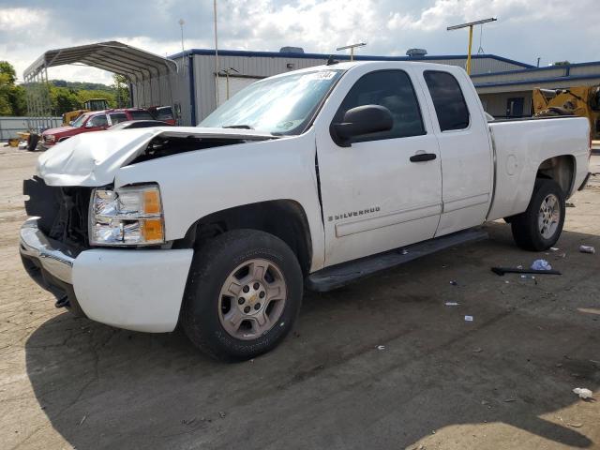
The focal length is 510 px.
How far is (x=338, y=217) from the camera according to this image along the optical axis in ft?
12.1

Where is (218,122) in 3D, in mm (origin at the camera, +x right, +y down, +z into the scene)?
(-721, -913, 4531)

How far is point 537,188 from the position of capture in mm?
5672

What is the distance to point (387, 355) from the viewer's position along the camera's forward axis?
11.2ft

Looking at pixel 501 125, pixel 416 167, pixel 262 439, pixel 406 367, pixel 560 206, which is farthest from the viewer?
pixel 560 206

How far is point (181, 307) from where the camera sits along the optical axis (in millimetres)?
3047

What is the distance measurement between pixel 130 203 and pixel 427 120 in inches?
105

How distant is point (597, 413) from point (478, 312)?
1.47 meters

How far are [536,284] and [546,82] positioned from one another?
2579 cm

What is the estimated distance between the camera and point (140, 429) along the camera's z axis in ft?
8.79

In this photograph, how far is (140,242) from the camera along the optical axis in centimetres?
287

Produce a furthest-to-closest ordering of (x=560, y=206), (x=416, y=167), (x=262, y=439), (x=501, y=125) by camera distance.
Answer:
(x=560, y=206) → (x=501, y=125) → (x=416, y=167) → (x=262, y=439)

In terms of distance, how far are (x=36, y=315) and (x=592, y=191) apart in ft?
33.2

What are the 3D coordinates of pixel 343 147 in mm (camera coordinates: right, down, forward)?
(313, -556, 3662)

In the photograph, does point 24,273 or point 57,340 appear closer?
point 57,340

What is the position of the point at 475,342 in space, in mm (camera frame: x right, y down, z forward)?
(1243, 832, 3604)

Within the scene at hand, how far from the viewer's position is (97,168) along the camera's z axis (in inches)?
114

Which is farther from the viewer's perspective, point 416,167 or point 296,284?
point 416,167

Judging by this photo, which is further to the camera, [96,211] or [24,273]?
[24,273]

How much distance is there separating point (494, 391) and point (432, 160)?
1.99m

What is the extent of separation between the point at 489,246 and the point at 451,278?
151 centimetres

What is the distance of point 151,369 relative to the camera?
3.30 metres

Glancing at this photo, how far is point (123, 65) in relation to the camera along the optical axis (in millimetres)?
28188
